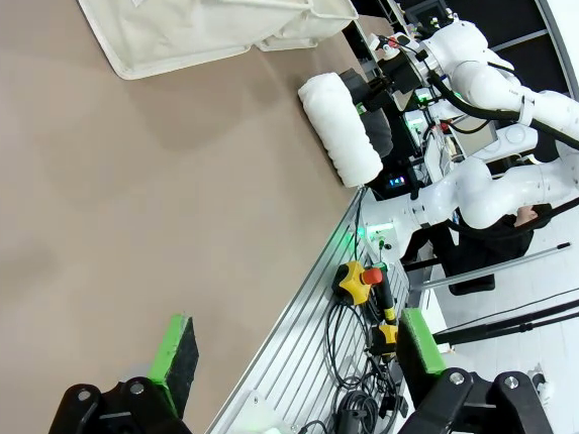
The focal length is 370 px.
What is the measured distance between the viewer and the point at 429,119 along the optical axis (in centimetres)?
198.6

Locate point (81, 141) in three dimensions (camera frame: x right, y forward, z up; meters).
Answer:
(-0.183, 0.282, 0.066)

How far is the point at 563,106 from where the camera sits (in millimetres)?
582

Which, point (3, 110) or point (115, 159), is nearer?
point (3, 110)

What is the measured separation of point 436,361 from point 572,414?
2.430 m

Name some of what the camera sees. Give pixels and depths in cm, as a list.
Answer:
- emergency-stop button [358, 280]: 82.9 cm

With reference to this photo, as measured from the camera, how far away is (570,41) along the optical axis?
9.090ft

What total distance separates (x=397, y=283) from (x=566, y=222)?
2799mm

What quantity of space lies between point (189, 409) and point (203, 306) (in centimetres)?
10.2

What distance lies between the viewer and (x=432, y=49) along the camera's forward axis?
2.242ft

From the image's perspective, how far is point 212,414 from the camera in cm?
30.8

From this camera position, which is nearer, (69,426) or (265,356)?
(69,426)

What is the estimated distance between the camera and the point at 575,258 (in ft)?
7.917

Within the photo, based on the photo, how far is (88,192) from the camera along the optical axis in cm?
27.7

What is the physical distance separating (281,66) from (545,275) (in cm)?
294.0

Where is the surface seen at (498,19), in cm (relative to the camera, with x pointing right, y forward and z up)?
(247.5, 340.6, 235.1)

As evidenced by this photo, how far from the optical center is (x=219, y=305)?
0.362 m

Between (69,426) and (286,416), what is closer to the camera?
(69,426)
